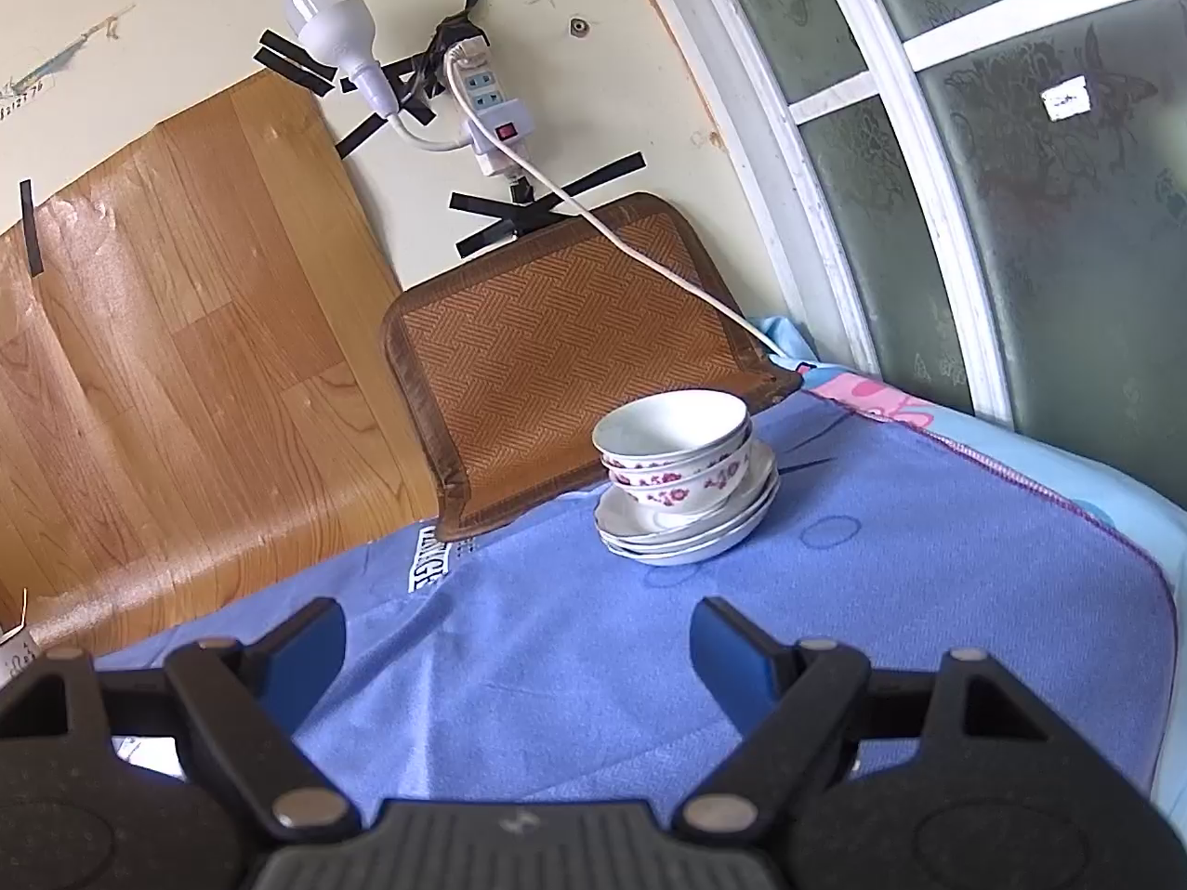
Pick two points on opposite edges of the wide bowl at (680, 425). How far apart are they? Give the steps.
Real span ~ 9.3 cm
Opposite edges: (598, 448), (745, 404)
Span in pixels = sqrt((745 - 598)**2 + (448 - 404)**2) = 153 px
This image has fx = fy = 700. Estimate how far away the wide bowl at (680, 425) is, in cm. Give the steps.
Depth = focal length * real span / span in pixels = 700 * 9.3 / 153 = 42.5 cm
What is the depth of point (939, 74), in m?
0.366
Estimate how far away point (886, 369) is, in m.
0.716
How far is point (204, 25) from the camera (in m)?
0.653
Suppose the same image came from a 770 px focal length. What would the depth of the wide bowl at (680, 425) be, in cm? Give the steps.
Depth = focal length * real span / span in pixels = 770 * 9.3 / 153 = 46.8 cm
